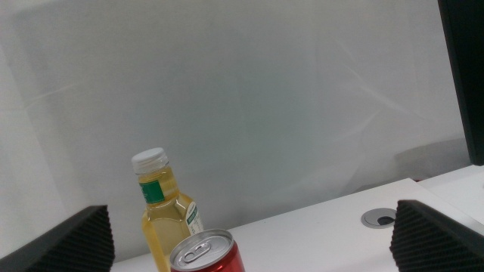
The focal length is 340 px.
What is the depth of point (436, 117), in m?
0.664
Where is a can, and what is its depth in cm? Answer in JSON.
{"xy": [208, 255], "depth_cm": 26.5}
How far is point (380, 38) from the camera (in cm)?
61.3
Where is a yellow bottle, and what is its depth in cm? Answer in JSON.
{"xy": [163, 215], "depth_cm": 40.4}
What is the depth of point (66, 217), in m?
0.597
